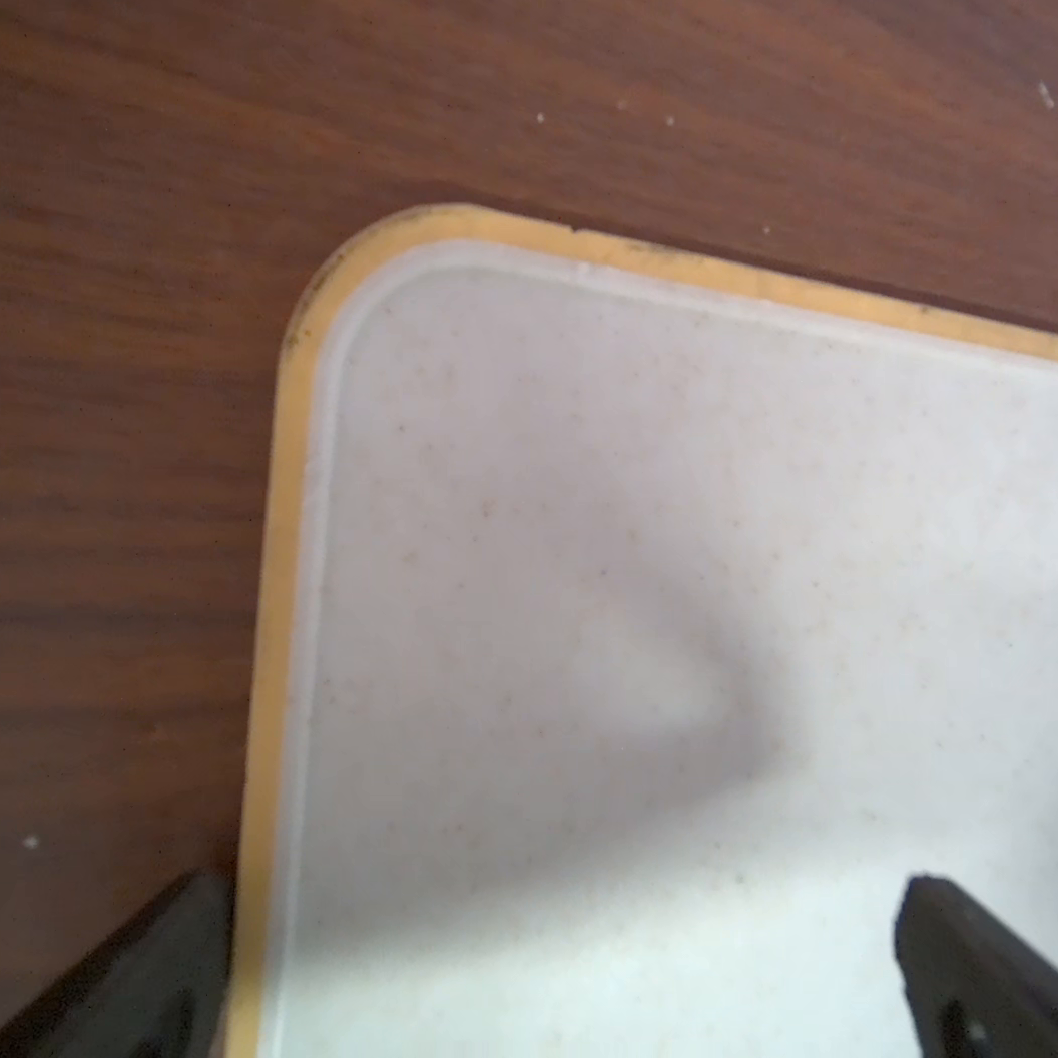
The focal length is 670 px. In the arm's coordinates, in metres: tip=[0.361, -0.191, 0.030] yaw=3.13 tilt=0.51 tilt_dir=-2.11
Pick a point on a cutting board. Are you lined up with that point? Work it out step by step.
Cutting board: at (772, 592)
Spot straight below the gripper: (546, 839)
Error right in the picture ≈ 0.039 m
Error up in the picture ≈ 0.033 m
Picture right, in the arm's axes = (cos(yaw), sin(yaw)) = (cos(3.13), sin(3.13)) = (-1.000, 0.012)
Picture up, in the arm's axes = (-sin(yaw), cos(yaw)) = (-0.012, -1.000)
Move = error right × picture right + error up × picture up = 0.039 × (-1.000, 0.012) + 0.033 × (-0.012, -1.000) = (-0.039, -0.033) m
New position = tip + move = (0.361, -0.191) + (-0.039, -0.033) = (0.322, -0.224) m
Distance to move = √((-0.039)² + (-0.033)²) = 0.051 m
Lined up (within 0.02 m)? 0.051 ≥ 0.02, so no
